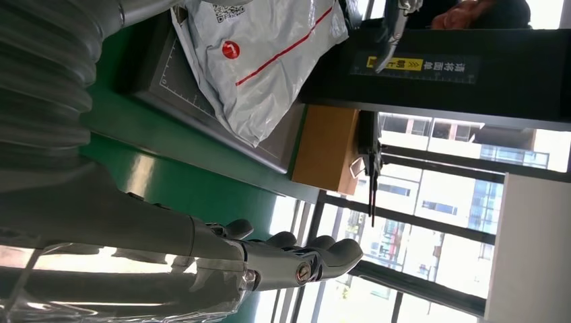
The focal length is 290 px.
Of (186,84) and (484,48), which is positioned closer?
(186,84)

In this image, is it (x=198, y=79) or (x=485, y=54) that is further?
(x=485, y=54)

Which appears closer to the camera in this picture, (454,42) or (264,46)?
(264,46)

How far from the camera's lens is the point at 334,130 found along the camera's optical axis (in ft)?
2.217

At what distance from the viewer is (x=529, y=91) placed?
42.8 centimetres

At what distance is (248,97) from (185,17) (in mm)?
106

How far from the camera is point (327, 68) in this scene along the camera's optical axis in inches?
22.30

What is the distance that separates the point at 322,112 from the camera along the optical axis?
2.253ft

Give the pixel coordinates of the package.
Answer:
[262,60]

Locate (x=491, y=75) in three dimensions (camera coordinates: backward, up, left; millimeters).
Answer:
(-452, 142, -327)

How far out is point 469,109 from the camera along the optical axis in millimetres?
458

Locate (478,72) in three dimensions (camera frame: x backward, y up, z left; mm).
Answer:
(-461, 150, -311)

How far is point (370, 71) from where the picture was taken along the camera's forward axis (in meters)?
0.532

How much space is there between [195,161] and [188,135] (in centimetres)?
4.1

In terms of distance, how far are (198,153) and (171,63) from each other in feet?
0.451

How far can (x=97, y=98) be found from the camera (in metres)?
0.258

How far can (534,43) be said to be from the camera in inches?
17.15
